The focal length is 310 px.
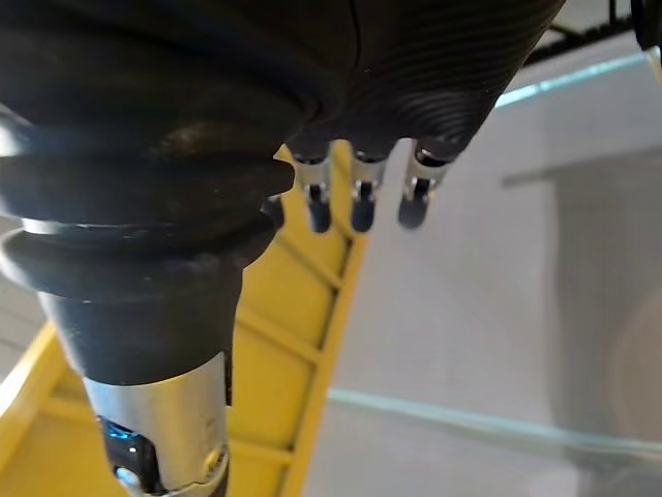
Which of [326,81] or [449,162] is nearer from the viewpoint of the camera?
[326,81]

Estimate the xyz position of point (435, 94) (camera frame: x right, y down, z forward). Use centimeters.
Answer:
(2.6, -3.9, 7.4)

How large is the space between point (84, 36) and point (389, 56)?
0.05m

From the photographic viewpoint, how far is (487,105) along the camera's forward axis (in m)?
0.08

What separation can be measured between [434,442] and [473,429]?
10.1cm

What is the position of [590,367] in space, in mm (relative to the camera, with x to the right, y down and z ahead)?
(573, 226, 681)

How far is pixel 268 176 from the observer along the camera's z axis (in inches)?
2.51

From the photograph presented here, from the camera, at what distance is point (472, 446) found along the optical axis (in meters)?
0.74

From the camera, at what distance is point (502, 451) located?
2.323ft

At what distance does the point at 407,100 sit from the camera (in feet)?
0.25

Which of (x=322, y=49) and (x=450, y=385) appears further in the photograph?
(x=450, y=385)

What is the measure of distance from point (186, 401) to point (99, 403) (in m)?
0.02

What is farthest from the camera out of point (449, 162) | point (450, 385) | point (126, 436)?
point (450, 385)

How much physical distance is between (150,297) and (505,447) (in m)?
0.88

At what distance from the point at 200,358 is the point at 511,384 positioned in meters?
0.87

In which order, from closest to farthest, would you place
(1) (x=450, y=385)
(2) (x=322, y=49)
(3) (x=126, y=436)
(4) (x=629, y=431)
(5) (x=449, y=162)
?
(2) (x=322, y=49), (3) (x=126, y=436), (5) (x=449, y=162), (4) (x=629, y=431), (1) (x=450, y=385)

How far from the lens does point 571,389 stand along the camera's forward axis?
2.238 feet

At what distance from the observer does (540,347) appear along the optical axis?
2.467 feet

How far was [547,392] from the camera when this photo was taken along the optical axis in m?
0.70

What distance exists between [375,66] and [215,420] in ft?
0.30

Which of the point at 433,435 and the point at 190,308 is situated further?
the point at 433,435

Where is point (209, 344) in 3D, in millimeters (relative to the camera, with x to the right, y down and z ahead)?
(-25, 18, 69)

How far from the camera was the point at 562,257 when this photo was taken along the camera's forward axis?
2.668 ft
